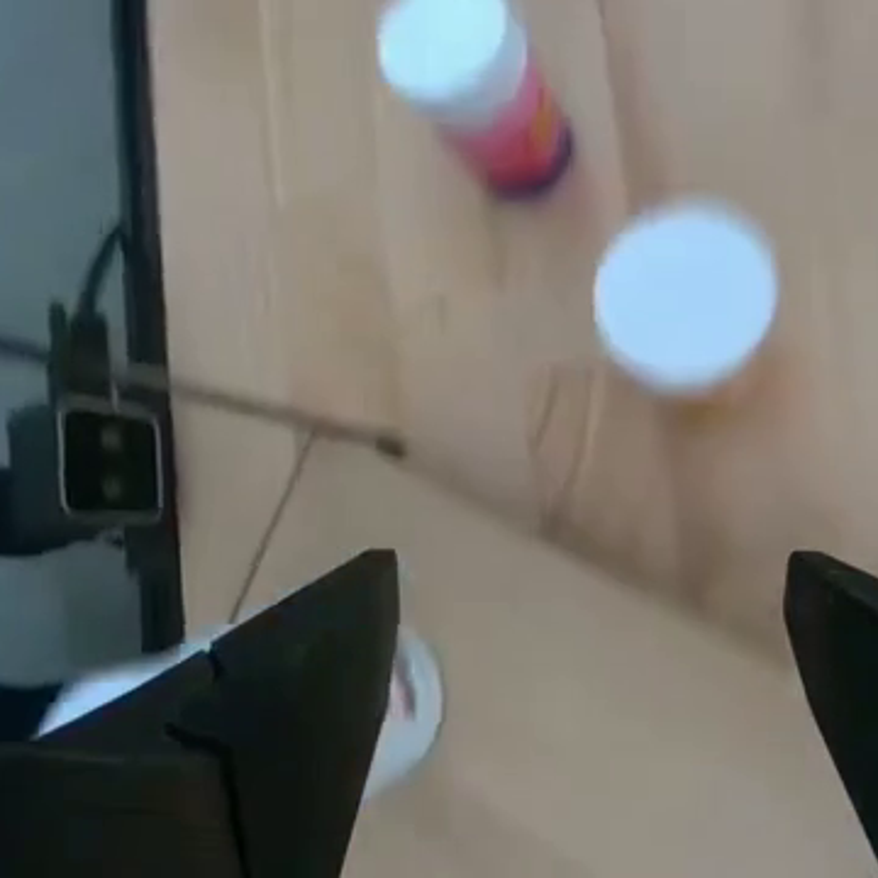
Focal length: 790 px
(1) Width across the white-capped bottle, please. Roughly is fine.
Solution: 0.04 m.
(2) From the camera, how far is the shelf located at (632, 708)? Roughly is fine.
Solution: 0.21 m.
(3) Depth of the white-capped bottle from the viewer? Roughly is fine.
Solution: 0.19 m.
